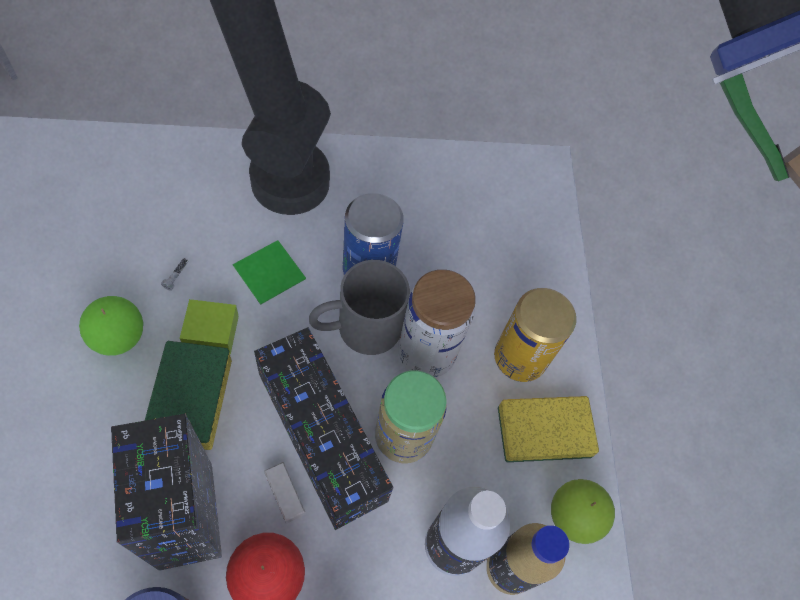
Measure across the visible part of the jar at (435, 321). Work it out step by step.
Real size ≈ 6.7 cm
Opposite edges: (405, 314), (467, 329)
Size in the image = √((467 - 405)² + (329 - 314)²) = 64 px
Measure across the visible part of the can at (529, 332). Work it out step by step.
Real size ≈ 6.1 cm
Opposite edges: (508, 321), (559, 348)
Size in the image = √((559 - 508)² + (348 - 321)²) = 58 px
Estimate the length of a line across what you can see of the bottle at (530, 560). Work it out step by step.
Real size ≈ 5.1 cm
Opposite edges: (508, 538), (549, 579)
Size in the image = √((549 - 508)² + (579 - 538)²) = 58 px
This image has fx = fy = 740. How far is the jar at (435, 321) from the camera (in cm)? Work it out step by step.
Distance from the camera = focal length × real size / size in the image = 740 × 6.7 / 64 = 77.5 cm
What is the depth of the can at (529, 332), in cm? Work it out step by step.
Distance from the camera = focal length × real size / size in the image = 740 × 6.1 / 58 = 77.8 cm
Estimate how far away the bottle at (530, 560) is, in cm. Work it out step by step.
Distance from the camera = focal length × real size / size in the image = 740 × 5.1 / 58 = 65.1 cm
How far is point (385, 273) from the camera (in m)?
0.849
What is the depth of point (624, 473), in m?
1.502
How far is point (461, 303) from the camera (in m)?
0.756
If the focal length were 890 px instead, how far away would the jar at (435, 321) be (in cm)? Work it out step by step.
Distance from the camera = focal length × real size / size in the image = 890 × 6.7 / 64 = 93.2 cm
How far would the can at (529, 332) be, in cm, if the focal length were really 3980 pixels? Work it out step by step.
Distance from the camera = focal length × real size / size in the image = 3980 × 6.1 / 58 = 418.6 cm
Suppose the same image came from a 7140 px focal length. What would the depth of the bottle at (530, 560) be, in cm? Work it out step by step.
Distance from the camera = focal length × real size / size in the image = 7140 × 5.1 / 58 = 627.8 cm
